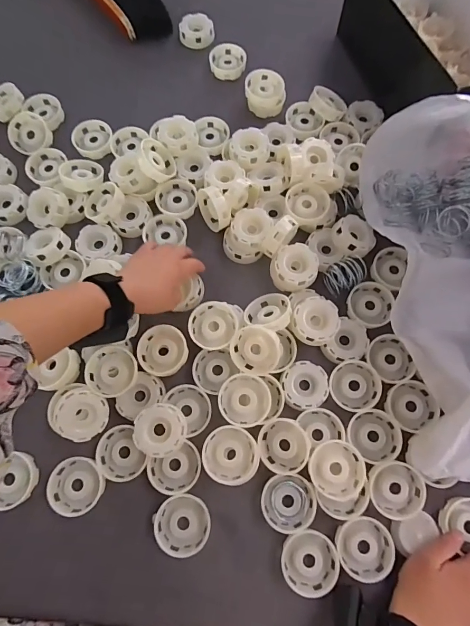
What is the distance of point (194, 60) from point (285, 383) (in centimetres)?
63.3

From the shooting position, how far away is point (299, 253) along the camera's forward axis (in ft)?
1.673

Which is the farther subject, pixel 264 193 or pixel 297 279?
pixel 264 193

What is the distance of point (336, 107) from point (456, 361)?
18.08 inches

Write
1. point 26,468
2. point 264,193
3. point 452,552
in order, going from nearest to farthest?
point 452,552, point 26,468, point 264,193

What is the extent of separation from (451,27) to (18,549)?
104.4 cm

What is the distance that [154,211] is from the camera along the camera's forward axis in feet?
1.906

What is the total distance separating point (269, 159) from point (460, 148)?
0.290 metres

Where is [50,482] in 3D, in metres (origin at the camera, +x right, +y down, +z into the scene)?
(-0.231, 0.212, 0.448)

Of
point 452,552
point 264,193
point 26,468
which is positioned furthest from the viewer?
point 264,193

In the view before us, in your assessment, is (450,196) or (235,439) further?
(450,196)

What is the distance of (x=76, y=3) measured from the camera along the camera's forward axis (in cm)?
73.8

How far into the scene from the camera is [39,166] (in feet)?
2.050

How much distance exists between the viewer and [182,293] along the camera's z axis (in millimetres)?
489

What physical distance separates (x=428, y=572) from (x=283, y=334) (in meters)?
0.313

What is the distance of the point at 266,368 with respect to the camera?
1.578 ft

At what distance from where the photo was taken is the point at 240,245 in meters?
0.528

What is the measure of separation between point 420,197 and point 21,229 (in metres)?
0.616

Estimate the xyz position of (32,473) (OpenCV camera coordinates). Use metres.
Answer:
(-0.258, 0.204, 0.456)

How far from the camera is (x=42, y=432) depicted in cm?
47.7

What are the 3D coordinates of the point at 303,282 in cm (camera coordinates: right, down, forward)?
(9.6, -4.3, 50.2)

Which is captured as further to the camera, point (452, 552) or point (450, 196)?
point (450, 196)

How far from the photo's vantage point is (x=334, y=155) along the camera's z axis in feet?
1.887
